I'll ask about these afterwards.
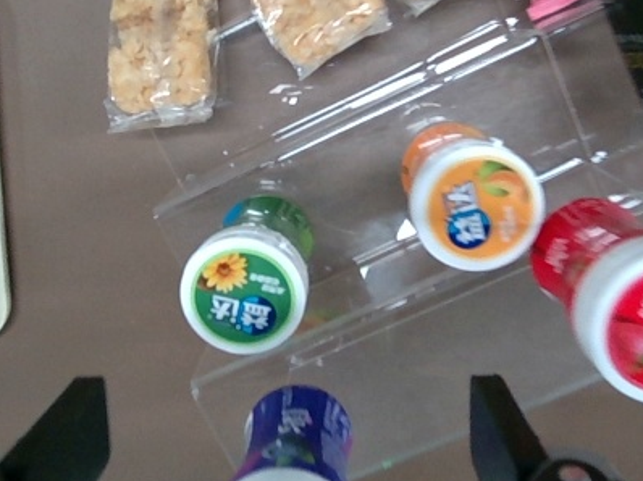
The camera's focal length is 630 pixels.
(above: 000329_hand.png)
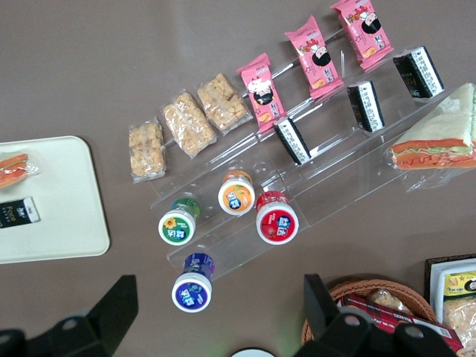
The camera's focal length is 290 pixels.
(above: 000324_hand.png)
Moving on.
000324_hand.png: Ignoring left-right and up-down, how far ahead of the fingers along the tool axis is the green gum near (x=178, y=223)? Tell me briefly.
Close to 283 mm.
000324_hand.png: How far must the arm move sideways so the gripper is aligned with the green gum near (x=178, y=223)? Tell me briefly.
88 mm left, roughly.
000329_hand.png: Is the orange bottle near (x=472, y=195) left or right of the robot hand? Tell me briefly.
Right, no doubt.
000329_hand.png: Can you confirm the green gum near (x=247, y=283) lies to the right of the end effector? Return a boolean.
false
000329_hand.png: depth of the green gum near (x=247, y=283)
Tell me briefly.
That's 268 mm.
